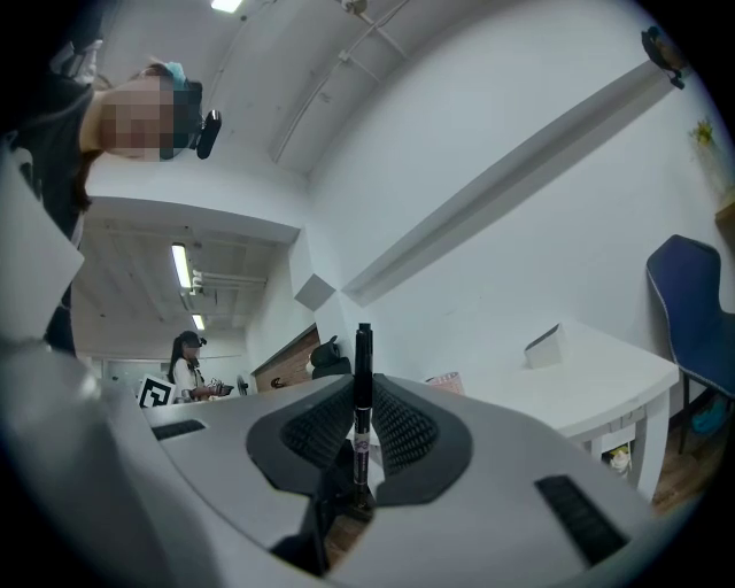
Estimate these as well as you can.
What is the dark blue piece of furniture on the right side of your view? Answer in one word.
Chair.

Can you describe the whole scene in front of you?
I'm in a white-walled room with long ceiling lights and exposed pipes, and my gripper is in the foreground. There is a white table on the right, and a person stands close by on the left. Another person wearing a cap is further back, looking down at something in their hands.

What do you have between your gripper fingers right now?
A black marker pen.

Determine whether the spot at pixel (314, 226) is located at a distance greater than 2 m from the camera.
No

Which sits further from the lens, the spot at (363, 369) or the spot at pixel (498, 201)?
The spot at pixel (498, 201)

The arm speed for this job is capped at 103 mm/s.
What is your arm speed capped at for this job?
My arm speed is capped at 103 mm/s.

